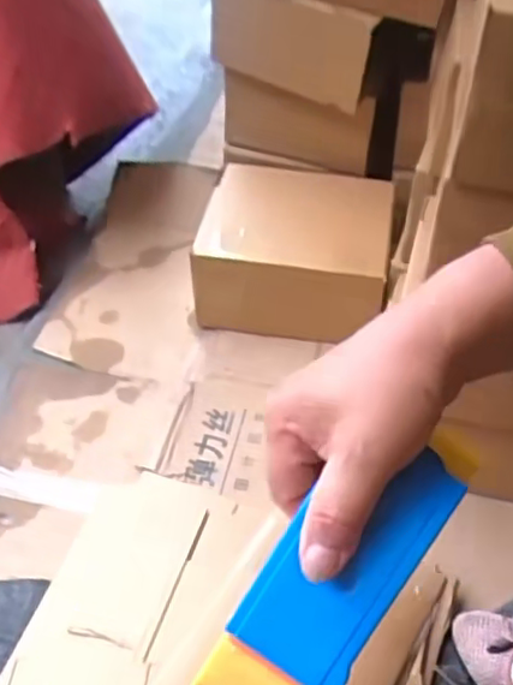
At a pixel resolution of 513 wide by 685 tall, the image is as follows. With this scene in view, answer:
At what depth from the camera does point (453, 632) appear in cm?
69.5

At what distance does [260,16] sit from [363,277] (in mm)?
458

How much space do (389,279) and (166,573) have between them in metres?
0.519

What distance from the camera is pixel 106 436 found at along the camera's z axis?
3.115 ft

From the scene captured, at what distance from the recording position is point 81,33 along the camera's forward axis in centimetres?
129.9

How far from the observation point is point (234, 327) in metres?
1.123

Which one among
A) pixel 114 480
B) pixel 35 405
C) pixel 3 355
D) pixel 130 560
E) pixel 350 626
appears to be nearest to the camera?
pixel 350 626

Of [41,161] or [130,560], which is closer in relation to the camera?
[130,560]

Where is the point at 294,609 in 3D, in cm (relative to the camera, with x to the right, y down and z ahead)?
(1.7, 12.1, 31.6)

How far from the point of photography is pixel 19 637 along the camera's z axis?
71.1cm

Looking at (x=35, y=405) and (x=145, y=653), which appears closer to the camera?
(x=145, y=653)

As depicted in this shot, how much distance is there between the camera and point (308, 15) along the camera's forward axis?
1.128m

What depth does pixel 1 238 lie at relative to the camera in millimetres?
1189

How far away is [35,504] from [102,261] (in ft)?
1.668

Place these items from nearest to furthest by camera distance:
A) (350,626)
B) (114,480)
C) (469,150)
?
1. (350,626)
2. (469,150)
3. (114,480)

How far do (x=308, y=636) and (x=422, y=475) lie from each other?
9.0cm

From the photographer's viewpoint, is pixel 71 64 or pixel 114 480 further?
pixel 71 64

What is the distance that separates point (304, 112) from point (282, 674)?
45.54 inches

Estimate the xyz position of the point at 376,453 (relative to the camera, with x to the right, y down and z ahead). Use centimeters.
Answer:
(5.1, 4.7, 29.8)

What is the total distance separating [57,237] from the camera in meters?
1.270

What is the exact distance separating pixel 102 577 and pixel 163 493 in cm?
12.8

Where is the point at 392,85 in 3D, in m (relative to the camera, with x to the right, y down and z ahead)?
(0.244, -0.449, 1.340)

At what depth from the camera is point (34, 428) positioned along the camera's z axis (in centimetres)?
96.2
